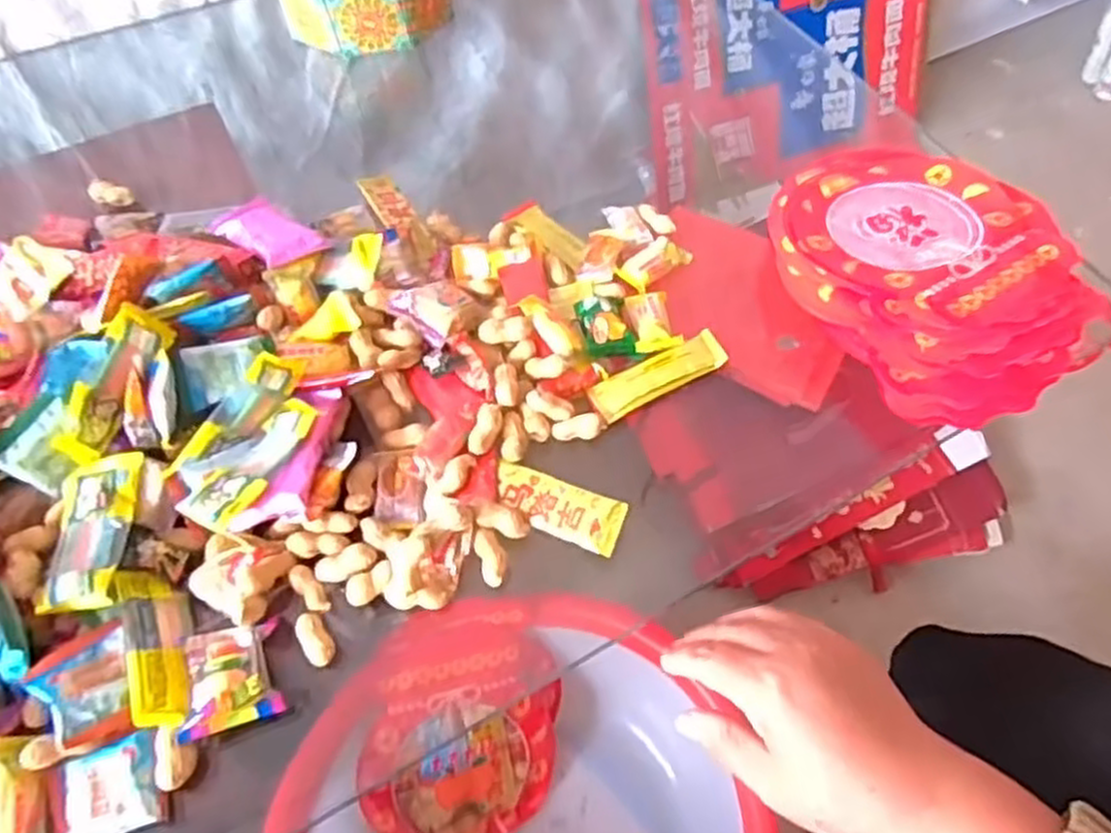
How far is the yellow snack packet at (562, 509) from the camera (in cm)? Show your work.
Edges: (498, 486), (621, 532)
True size ~ 8.2 cm
Apparent size = sqrt((621 - 498)**2 + (532 - 486)**2) = 131 px
Focal length ~ 780 px
Distance = focal length * true size / apparent size = 780 * 8.2 / 131 = 48.8 cm
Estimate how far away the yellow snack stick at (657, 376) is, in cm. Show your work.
Edges: (594, 409), (720, 344)
True size ~ 10.1 cm
Apparent size = sqrt((720 - 594)**2 + (409 - 344)**2) = 142 px
Distance = focal length * true size / apparent size = 780 * 10.1 / 142 = 55.5 cm
